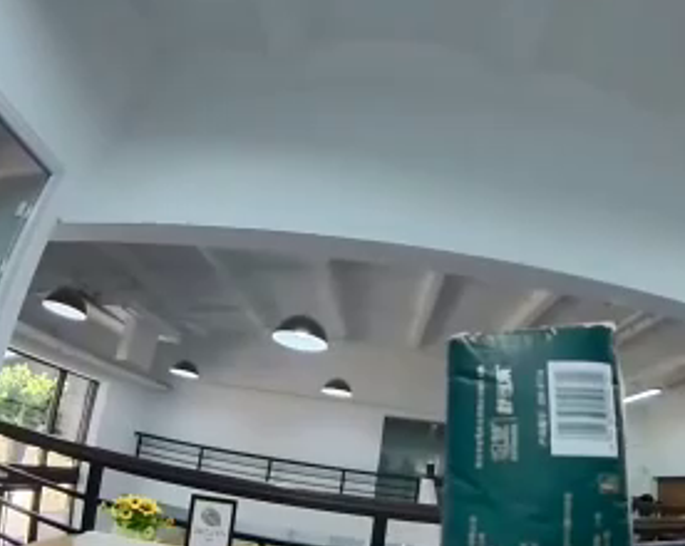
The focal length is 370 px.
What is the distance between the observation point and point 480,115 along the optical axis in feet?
6.527

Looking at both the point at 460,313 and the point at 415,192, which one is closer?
the point at 415,192

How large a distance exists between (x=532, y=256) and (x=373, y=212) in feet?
2.457

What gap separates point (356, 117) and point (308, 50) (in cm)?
67.5

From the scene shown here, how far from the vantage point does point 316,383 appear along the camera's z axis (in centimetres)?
613.8

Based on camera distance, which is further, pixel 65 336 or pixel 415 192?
pixel 65 336

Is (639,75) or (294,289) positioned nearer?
(639,75)

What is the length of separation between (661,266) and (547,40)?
1686mm

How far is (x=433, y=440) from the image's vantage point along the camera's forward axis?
234.51 inches

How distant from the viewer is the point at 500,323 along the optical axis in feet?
17.370

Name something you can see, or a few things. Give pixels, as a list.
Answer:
- packet (534, 450)

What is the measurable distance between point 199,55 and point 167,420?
224.83 inches

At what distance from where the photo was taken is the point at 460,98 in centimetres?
205.1

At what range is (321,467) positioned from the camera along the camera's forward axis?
5.601 meters

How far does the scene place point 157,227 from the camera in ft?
6.014

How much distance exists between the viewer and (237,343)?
6.443 m

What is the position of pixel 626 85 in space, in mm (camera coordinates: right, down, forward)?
(1805, -1373, 2078)

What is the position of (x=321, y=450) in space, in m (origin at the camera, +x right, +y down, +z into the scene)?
(-0.411, 2.912, 5.746)
